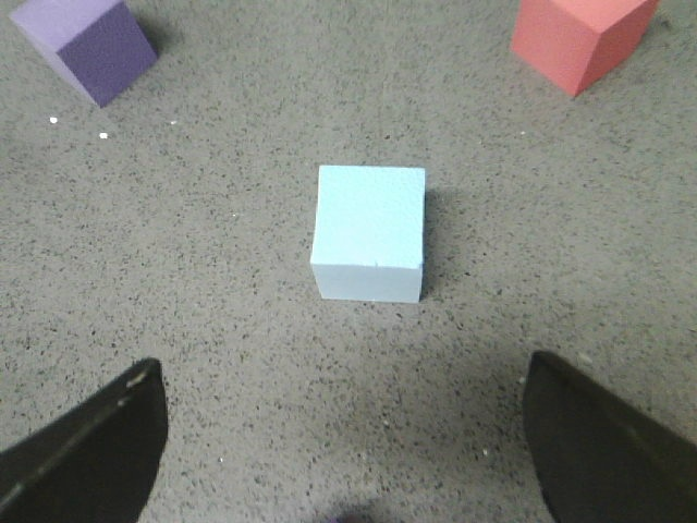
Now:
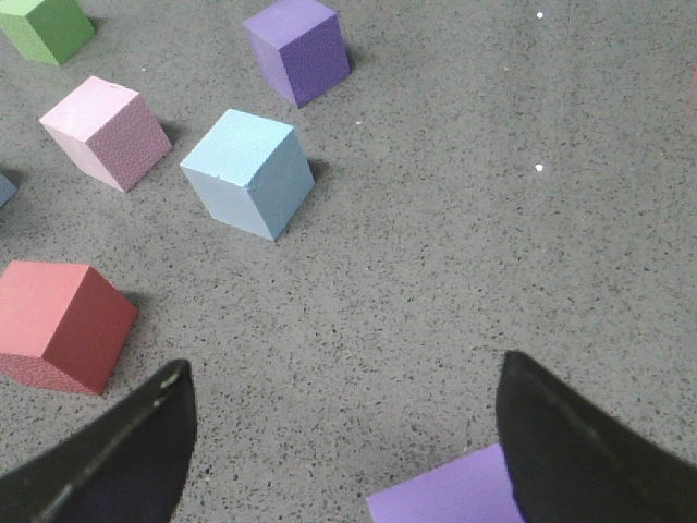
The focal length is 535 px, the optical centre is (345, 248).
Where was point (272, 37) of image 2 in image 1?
[48, 35]
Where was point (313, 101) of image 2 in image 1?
[117, 98]
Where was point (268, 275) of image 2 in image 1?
[87, 325]
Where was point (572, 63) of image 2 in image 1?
[393, 37]
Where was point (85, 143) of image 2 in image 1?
out of view
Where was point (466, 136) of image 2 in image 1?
[290, 134]
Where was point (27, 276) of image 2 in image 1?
out of view
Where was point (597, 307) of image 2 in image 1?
[423, 320]
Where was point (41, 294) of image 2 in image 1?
out of view
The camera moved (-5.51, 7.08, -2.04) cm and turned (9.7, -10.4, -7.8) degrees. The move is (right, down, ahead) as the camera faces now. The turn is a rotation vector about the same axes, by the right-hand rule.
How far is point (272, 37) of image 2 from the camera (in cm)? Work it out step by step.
Same point in image 1: (48, 35)
Lens distortion: small
Without the rotation = (48, 35) rotated by (-9.7, 10.4, 7.8) degrees = (197, 118)
Disparity in y = 118 - 37 = 81 px
Pixels from centre = 118 - 248 = -130 px
Depth = (focal length × move down - pixels from centre × move ahead) / disparity = (535 × 7.08 - (-130) × (-2.04)) / 81 = (3787.8 - 265.2) / 81 = 3522.6 / 81 = 43.5 cm
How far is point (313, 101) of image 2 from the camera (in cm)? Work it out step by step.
Same point in image 1: (117, 98)
Lens distortion: small
Without the rotation = (117, 98) rotated by (-9.7, 10.4, 7.8) degrees = (244, 177)
Disparity in y = 177 - 101 = 76 px
Pixels from centre = 177 - 248 = -71 px
Depth = (focal length × move down - pixels from centre × move ahead) / disparity = (535 × 7.08 - (-71) × (-2.04)) / 76 = (3787.8 - 144.84) / 76 = 3642.96 / 76 = 47.9 cm
